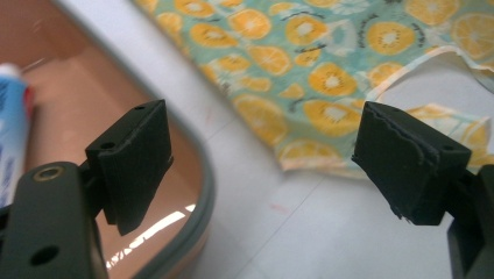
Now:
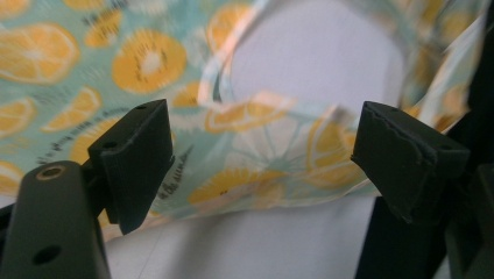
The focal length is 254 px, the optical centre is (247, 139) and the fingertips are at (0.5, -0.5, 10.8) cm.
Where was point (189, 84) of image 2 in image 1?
[358, 99]
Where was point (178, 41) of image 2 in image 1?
[351, 75]
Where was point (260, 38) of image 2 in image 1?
[404, 88]
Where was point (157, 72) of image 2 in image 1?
[336, 88]
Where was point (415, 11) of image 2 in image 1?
out of view
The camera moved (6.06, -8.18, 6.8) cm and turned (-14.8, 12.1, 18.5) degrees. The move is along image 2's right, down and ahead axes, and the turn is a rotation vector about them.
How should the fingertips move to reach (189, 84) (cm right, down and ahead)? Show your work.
Same point in image 1: (358, 99)
Lens distortion: small
With the camera's turn undone = (358, 99) rotated by (14.8, -12.1, -18.5) degrees = (277, 6)
Disparity in x = 277 - 189 = 88 px
Pixels from centre = 277 - 247 = 30 px
Depth = (focal length * move right - pixels from centre * move ahead) / disparity = (254 * 6.06 - 30 * 6.8) / 88 = (1539.24 - 204) / 88 = 1335.24 / 88 = 15.2 cm
Right of the camera = (x - centre x) * depth / focal length = (189 - 247) * 15.2 / 254 = -3.5 cm
Down from the camera = (y - centre y) * depth / focal length = (84 - 139) * 15.2 / 254 = -3.3 cm
Offset = (right, down, depth) - fingertips = (-3.5, -3.3, 15.2) - (0.5, -0.5, 10.8) = (-4.0, -2.8, 4.4) cm
Between the fingers? no
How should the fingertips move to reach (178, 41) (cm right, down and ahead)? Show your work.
Same point in image 1: (351, 75)
Lens distortion: small
With the camera's turn undone = (351, 75) rotated by (14.8, -12.1, -18.5) degrees = (264, -19)
Disparity in x = 264 - 178 = 86 px
Pixels from centre = 264 - 247 = 17 px
Depth = (focal length * move right - pixels from centre * move ahead) / disparity = (254 * 6.06 - 17 * 6.8) / 86 = (1539.24 - 115.6) / 86 = 1423.64 / 86 = 16.6 cm
Right of the camera = (x - centre x) * depth / focal length = (178 - 247) * 16.6 / 254 = -4.5 cm
Down from the camera = (y - centre y) * depth / focal length = (41 - 139) * 16.6 / 254 = -6.4 cm
Offset = (right, down, depth) - fingertips = (-4.5, -6.4, 16.6) - (0.5, -0.5, 10.8) = (-5.0, -5.9, 5.8) cm
Between the fingers? no
